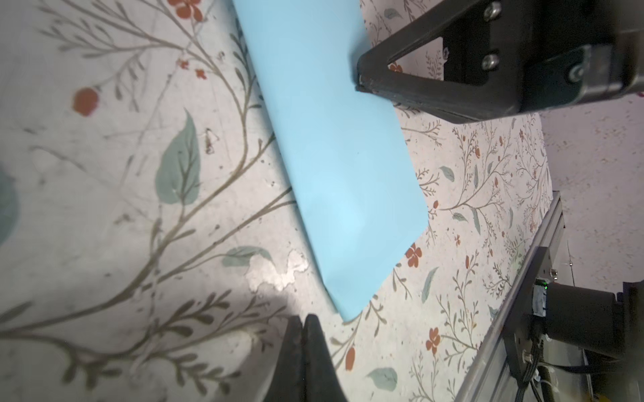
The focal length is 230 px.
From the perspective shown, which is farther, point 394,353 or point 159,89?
point 394,353

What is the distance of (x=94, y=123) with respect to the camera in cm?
6.9

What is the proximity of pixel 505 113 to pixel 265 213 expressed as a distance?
128 millimetres

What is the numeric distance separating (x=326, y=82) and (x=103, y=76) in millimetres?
92

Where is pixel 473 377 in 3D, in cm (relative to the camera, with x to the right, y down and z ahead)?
(15.1, 14.6, 19.8)

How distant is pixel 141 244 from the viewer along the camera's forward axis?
7.3 centimetres

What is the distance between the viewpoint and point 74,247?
0.212 feet

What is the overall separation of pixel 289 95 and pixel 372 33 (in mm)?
89

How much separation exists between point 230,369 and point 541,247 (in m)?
0.46

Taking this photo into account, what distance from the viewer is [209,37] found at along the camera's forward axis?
0.09m

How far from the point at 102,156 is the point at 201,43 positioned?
0.05 meters

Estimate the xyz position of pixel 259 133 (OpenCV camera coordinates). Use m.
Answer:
(-0.019, -0.027, 0.099)

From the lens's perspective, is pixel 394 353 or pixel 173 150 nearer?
pixel 173 150

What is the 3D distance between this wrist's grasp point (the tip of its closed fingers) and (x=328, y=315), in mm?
24

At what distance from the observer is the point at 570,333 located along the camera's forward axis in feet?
0.81

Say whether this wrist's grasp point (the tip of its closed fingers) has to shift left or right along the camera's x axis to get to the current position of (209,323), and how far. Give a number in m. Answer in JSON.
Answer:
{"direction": "left", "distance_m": 0.033}

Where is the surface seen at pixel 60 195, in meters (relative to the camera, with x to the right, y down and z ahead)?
(-0.069, -0.001, 0.064)

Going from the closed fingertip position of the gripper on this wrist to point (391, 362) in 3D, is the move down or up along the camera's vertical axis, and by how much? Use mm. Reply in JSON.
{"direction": "down", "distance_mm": 43}

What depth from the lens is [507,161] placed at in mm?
291

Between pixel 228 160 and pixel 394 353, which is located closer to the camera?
pixel 228 160

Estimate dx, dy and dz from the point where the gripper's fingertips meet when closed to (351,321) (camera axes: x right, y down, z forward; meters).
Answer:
(0.027, 0.011, 0.028)

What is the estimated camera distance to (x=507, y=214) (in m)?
0.28

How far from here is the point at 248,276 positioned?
0.09 metres

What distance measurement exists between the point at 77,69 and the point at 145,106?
0.060ft

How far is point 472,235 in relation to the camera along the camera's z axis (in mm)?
216
